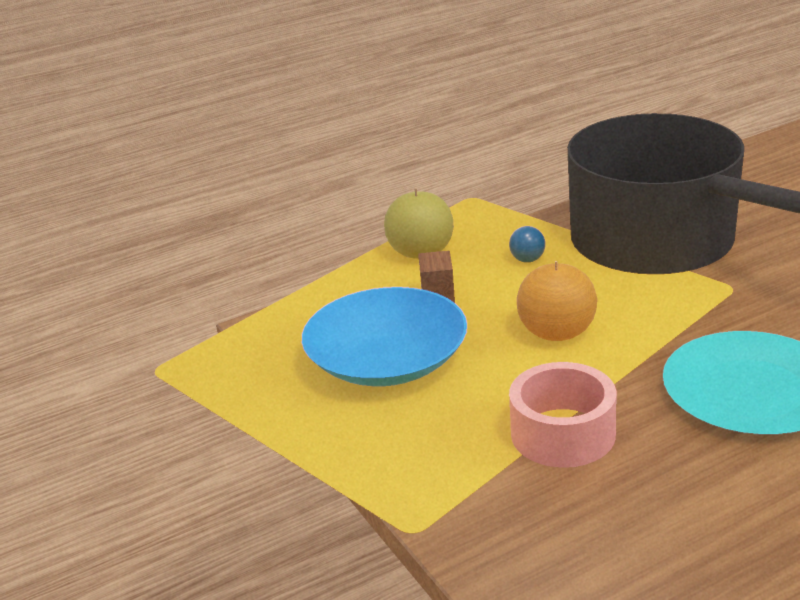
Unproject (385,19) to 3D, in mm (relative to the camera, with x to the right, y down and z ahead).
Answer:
(-54, -1044, 4222)

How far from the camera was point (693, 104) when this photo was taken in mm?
3281

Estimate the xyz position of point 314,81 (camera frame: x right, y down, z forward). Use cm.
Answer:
(-28.0, -71.6, 371.7)

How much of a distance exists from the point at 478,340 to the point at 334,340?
0.502 feet

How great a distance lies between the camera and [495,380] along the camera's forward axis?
114.0 cm

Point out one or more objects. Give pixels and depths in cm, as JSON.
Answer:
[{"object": "bowl", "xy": [384, 335], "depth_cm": 122.1}, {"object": "plate", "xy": [738, 381], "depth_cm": 109.9}]

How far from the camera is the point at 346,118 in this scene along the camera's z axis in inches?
134.56

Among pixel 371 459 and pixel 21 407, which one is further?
pixel 21 407

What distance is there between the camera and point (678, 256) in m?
1.277

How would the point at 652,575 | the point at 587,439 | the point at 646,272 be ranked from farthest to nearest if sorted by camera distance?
the point at 646,272 > the point at 587,439 > the point at 652,575

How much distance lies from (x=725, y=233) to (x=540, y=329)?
11.18 inches

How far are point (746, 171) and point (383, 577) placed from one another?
821 millimetres

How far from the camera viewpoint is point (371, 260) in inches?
54.13

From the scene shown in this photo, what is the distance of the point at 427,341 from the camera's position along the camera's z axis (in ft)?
3.943

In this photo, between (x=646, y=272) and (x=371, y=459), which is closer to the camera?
(x=371, y=459)

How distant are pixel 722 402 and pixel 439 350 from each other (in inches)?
11.34

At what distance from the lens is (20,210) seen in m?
3.055

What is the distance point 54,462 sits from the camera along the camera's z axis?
6.878 feet
